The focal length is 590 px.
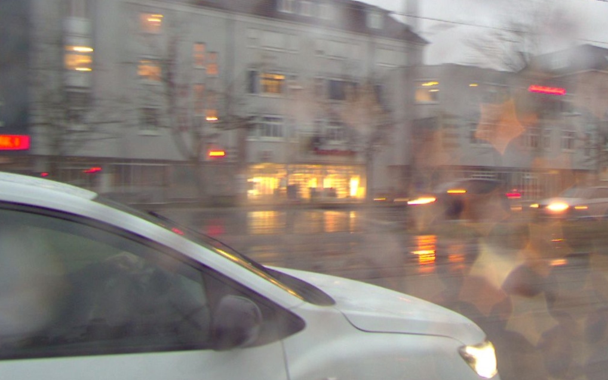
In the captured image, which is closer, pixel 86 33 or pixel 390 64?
pixel 86 33

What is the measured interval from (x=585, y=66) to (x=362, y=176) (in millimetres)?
26612

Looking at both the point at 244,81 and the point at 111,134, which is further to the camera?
the point at 244,81

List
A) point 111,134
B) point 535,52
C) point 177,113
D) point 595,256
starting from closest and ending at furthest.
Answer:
point 535,52
point 595,256
point 111,134
point 177,113

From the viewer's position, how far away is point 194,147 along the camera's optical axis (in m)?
38.2

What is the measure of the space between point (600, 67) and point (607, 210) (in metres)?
40.4

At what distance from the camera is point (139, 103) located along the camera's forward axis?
1655 inches

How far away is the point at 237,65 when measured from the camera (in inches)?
1761

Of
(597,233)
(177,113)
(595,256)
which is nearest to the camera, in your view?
(595,256)

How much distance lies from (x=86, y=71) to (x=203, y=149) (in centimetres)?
906

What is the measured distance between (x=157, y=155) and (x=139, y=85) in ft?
15.5

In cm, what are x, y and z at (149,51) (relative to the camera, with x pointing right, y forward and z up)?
(-1053, 4214, 922)

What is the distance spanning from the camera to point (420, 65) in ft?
156

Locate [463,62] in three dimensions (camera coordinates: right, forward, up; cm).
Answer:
(1315, 4692, 1007)

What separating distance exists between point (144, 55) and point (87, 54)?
162 inches

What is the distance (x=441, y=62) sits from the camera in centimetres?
4699

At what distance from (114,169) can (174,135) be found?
19.8 ft

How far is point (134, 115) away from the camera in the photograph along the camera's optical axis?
4178 centimetres

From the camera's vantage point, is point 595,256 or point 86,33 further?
point 86,33

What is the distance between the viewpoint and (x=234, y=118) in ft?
118

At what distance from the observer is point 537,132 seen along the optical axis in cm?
747

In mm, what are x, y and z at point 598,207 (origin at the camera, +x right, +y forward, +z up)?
(11670, 22071, -689)

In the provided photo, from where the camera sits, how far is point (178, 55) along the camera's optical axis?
4287 cm
